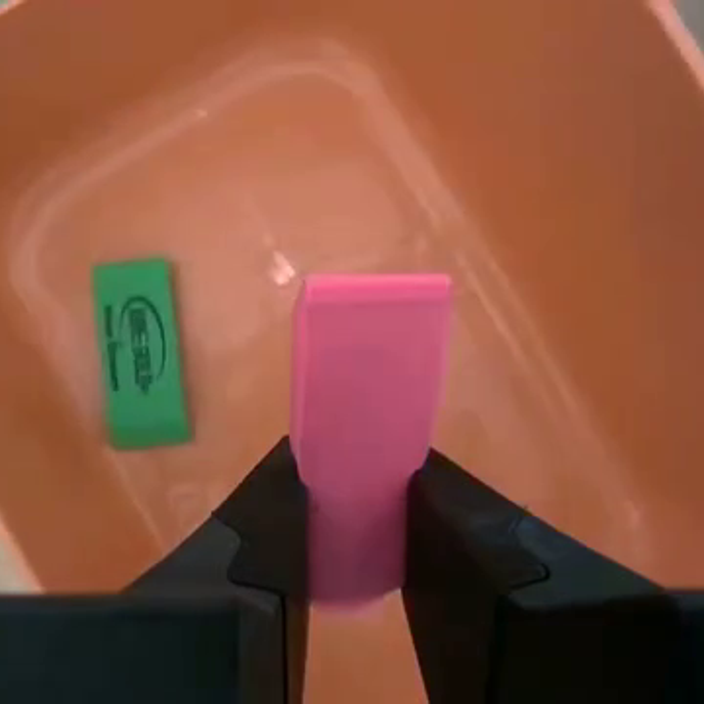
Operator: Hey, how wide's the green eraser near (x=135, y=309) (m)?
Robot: 0.020 meters
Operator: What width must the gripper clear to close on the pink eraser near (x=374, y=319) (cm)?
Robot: 1.8 centimeters
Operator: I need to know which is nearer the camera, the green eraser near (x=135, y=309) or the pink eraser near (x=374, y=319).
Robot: the pink eraser
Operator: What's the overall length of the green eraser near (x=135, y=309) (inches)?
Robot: 1.9 inches
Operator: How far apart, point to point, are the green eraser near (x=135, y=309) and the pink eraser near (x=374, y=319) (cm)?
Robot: 10.0 centimeters
